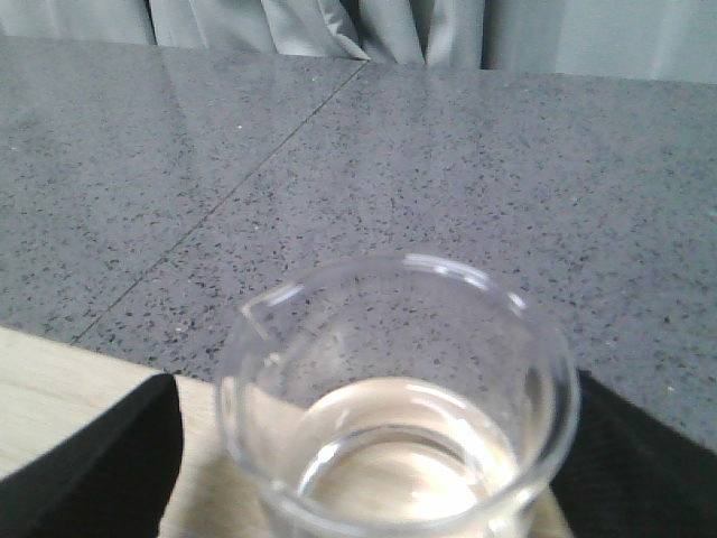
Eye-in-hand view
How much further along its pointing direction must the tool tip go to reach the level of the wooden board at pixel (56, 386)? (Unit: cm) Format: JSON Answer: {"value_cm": 3.5}
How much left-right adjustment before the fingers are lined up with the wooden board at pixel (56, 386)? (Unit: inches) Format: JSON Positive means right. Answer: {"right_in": -3.4}
